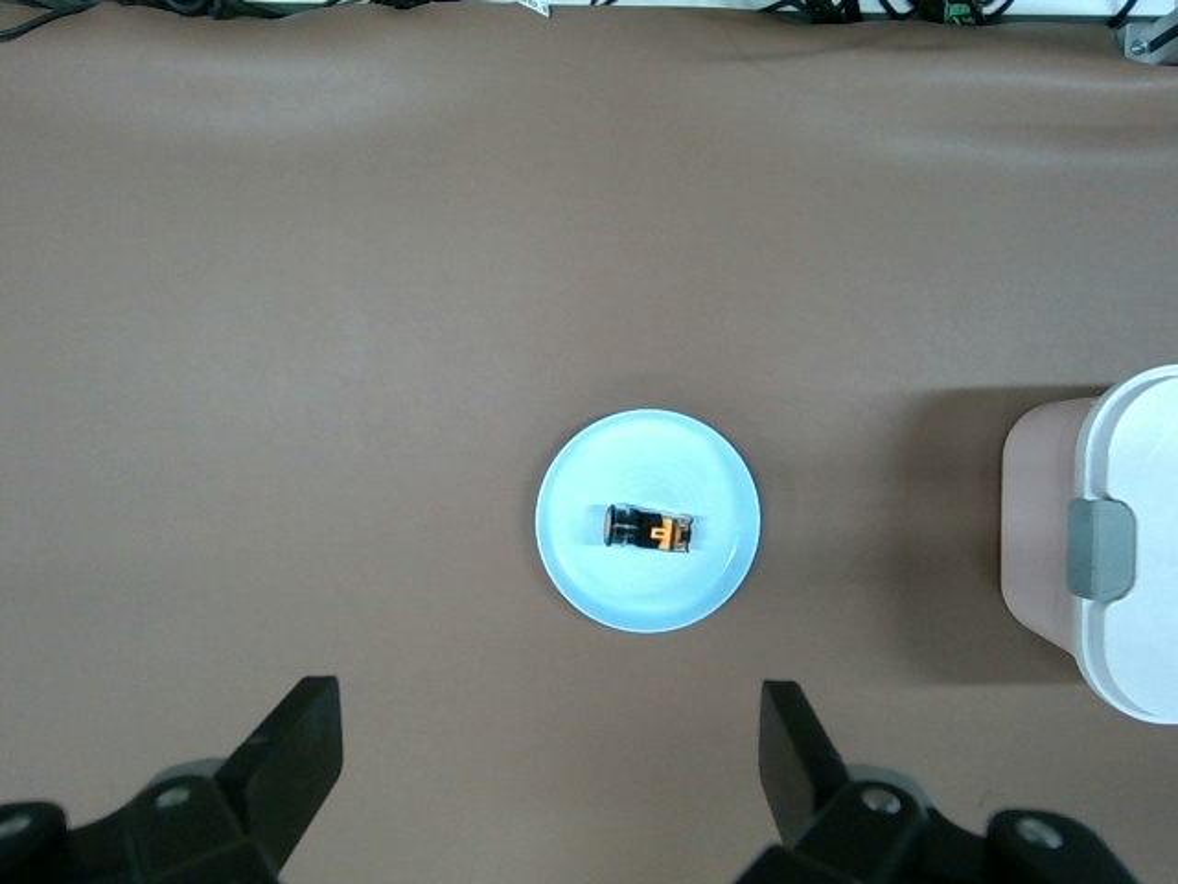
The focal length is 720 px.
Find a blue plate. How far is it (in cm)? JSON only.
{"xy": [665, 461], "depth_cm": 60.2}
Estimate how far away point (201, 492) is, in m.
0.60
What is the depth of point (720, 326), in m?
0.60
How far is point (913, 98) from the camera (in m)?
0.60
